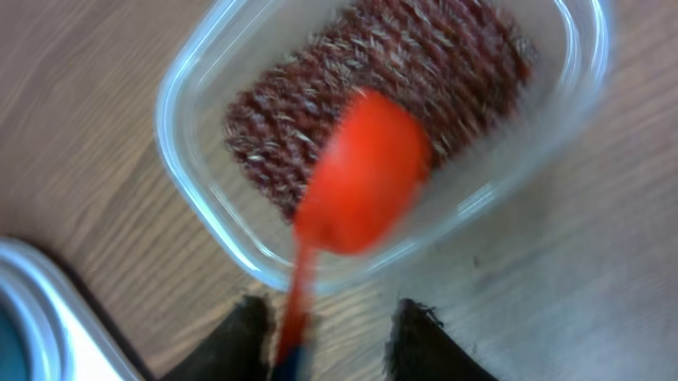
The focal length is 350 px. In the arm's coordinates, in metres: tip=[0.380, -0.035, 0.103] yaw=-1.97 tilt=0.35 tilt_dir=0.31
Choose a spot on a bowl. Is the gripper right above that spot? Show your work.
Bowl: pixel (250, 30)
Spot straight below the gripper: (381, 216)
Gap right in the image ≈ -0.081 m
Gap up in the image ≈ 0.110 m
Image right, in the arm's axes = (cos(yaw), sin(yaw)) = (cos(-1.97), sin(-1.97)) = (-0.389, -0.921)
Image up, in the arm's axes = (-sin(yaw), cos(yaw)) = (0.921, -0.389)
Move = gap right · image right + gap up · image up = -0.081 · (-0.389, -0.921) + 0.110 · (0.921, -0.389) = (0.133, 0.032) m
New position = tip + move = (0.380, -0.035) + (0.133, 0.032) = (0.513, -0.003) m
Distance to move = √(0.133² + 0.032²) = 0.137 m
Lined up (within 0.02 m)? 0.137 ≥ 0.02, so no
